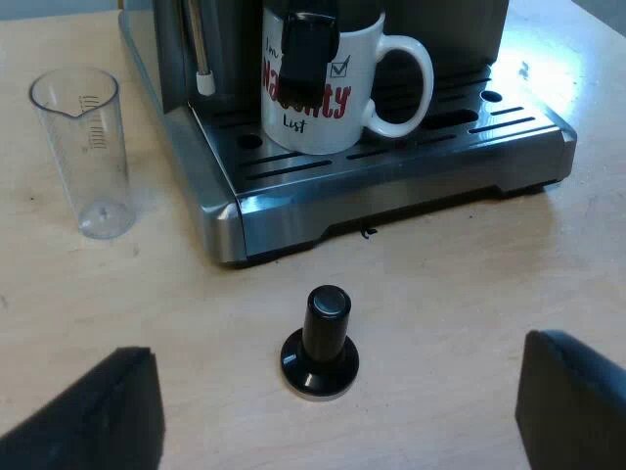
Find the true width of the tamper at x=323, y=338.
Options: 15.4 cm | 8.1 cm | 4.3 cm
4.3 cm
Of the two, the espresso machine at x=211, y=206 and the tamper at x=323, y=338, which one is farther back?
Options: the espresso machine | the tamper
the espresso machine
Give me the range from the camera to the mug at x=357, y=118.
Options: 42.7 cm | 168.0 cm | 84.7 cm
42.7 cm
